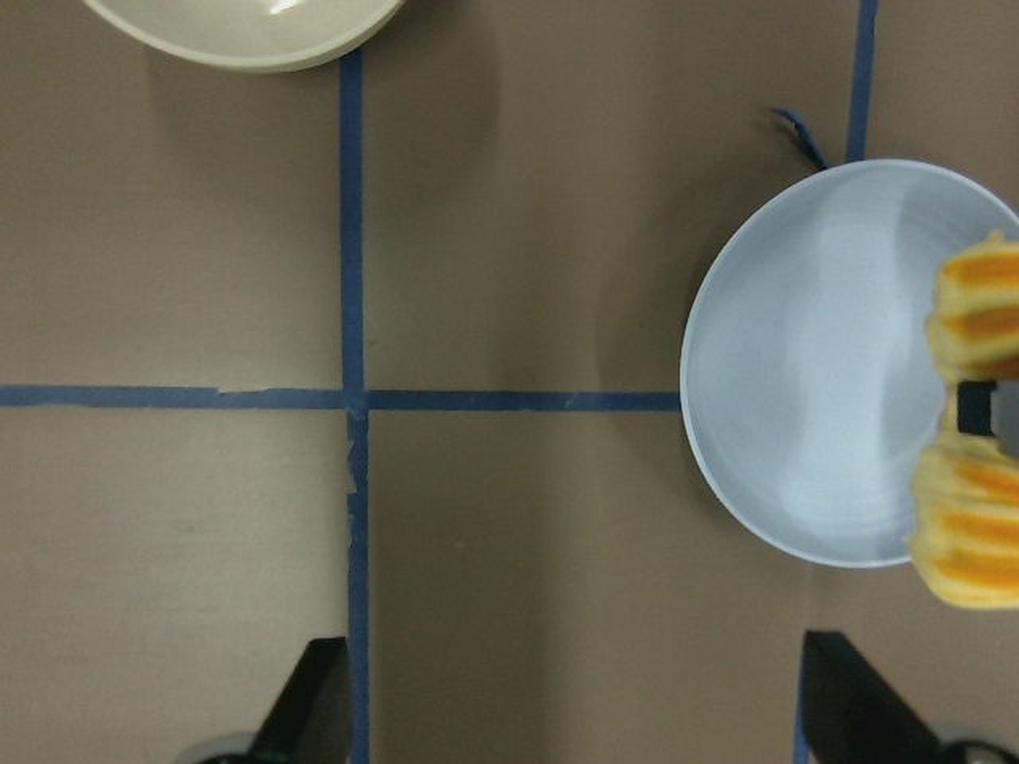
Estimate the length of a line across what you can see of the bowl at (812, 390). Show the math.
Real span ~ 18.6 cm
Opposite edges: (763, 538), (893, 160)
Apparent span = sqrt((893 - 763)**2 + (538 - 160)**2) = 400 px
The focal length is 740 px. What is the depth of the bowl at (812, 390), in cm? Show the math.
Distance from the camera = focal length * real span / apparent span = 740 * 18.6 / 400 = 34.4 cm
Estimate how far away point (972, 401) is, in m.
0.24
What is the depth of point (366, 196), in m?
0.34
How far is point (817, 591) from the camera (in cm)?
39.7
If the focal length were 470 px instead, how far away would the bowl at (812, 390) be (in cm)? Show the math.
Distance from the camera = focal length * real span / apparent span = 470 * 18.6 / 400 = 21.9 cm
